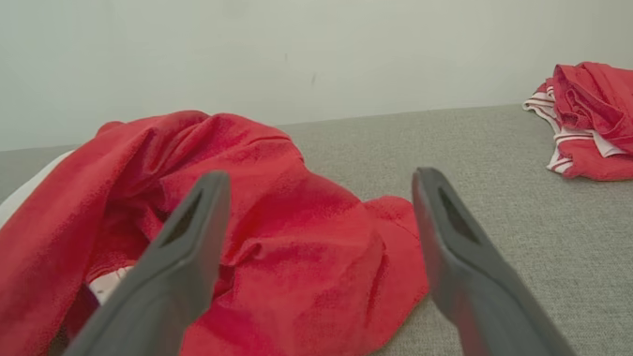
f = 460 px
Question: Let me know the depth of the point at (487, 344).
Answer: The distance from the camera to the point at (487, 344) is 2.7in.

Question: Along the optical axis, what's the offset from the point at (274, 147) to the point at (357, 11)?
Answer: Seen from the camera, the point at (357, 11) lies further off than the point at (274, 147) by about 13.9in.

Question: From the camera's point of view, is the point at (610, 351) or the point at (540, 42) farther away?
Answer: Of the point at (540, 42) and the point at (610, 351), the one sitting further away is the point at (540, 42).

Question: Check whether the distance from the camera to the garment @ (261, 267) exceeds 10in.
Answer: nope

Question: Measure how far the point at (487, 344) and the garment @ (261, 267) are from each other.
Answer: The point at (487, 344) and the garment @ (261, 267) are 6.4in apart.

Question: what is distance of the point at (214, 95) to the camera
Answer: The point at (214, 95) sits 26.4in from the camera.

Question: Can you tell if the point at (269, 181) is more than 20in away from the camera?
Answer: nope

